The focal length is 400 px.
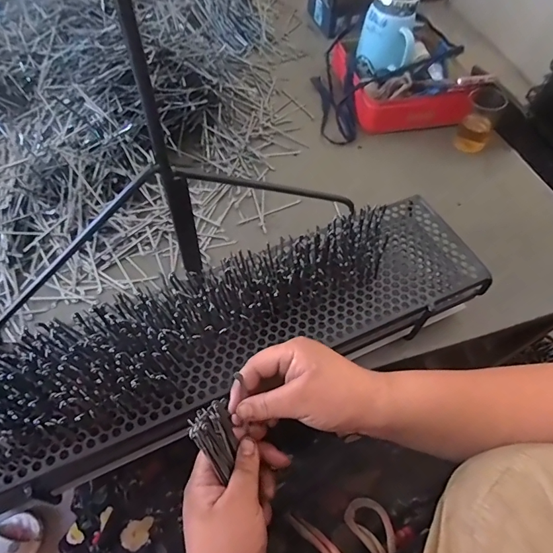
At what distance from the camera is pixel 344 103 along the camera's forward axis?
2.479 feet

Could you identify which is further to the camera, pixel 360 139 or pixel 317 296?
pixel 360 139

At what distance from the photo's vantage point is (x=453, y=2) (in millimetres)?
1983

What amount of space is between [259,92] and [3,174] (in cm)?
45.7

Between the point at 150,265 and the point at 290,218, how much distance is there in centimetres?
21.2

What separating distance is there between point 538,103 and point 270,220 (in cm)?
123.1

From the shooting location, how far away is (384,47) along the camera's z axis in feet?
2.461

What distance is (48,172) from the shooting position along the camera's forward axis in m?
0.575

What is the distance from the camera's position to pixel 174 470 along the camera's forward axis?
0.434 meters

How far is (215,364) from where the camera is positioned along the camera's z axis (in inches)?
15.75

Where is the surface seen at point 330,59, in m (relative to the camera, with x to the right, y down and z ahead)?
(0.104, -0.420, 0.820)

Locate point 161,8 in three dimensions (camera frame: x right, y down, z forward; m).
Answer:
(-0.237, -0.545, 0.854)

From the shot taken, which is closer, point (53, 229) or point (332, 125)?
point (53, 229)

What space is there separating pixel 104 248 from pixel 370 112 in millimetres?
489

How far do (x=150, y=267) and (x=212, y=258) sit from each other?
0.281ft

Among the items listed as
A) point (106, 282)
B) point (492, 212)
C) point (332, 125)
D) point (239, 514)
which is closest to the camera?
point (239, 514)

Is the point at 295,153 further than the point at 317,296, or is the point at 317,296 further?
the point at 295,153

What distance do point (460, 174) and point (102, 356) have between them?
62.0 cm

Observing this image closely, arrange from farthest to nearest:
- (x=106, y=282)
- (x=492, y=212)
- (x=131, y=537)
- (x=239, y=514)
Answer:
(x=492, y=212) > (x=106, y=282) > (x=131, y=537) > (x=239, y=514)

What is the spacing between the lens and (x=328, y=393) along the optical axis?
12.48 inches

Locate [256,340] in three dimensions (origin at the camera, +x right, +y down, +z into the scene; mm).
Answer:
(-21, 68, 415)

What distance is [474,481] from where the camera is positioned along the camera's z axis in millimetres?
277

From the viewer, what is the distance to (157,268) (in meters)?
0.553
